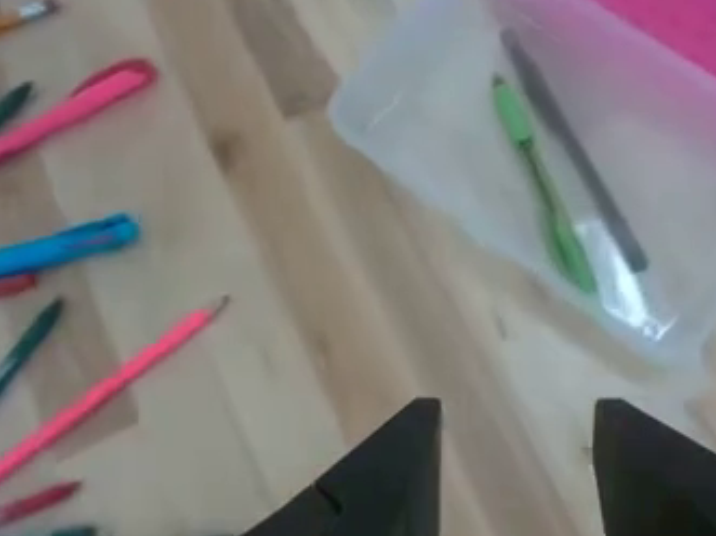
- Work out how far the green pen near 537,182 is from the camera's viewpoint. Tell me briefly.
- 36.4 centimetres or so.
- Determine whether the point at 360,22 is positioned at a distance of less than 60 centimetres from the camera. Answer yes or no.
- Yes.
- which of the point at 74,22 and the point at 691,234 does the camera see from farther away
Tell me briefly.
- The point at 74,22, it's more distant.
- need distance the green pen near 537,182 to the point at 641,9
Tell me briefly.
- approx 12.3 centimetres
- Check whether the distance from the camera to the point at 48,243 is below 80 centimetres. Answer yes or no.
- Yes.
